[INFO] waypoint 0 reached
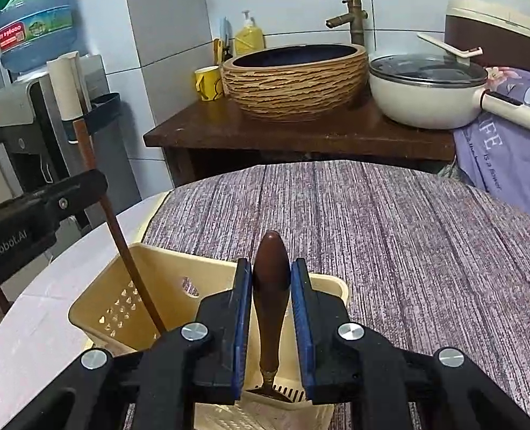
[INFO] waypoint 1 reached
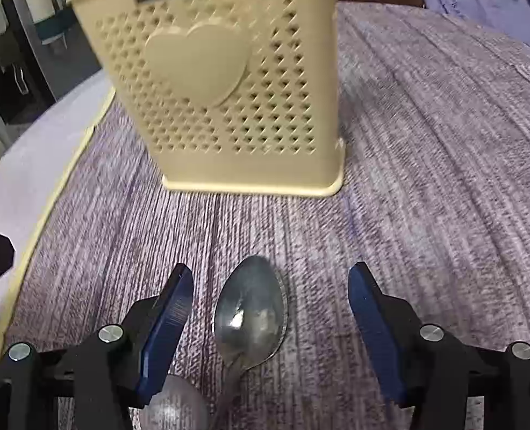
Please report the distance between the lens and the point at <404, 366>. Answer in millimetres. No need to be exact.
70 mm or so.
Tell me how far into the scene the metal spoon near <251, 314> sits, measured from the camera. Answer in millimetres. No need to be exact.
Approximately 147 mm.
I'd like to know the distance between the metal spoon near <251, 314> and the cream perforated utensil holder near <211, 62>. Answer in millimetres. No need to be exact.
Roughly 122 mm in a straight line.
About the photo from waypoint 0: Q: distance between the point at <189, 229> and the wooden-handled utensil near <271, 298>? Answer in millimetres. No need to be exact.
approx 366 mm
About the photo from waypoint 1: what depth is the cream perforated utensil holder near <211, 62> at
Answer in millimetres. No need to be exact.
Roughly 149 mm from the viewpoint.
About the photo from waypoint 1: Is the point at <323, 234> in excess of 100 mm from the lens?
Yes
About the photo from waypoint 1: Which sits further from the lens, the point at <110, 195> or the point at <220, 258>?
The more distant is the point at <110, 195>.
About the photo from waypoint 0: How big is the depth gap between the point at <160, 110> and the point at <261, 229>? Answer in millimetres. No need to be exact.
Roughly 478 mm.
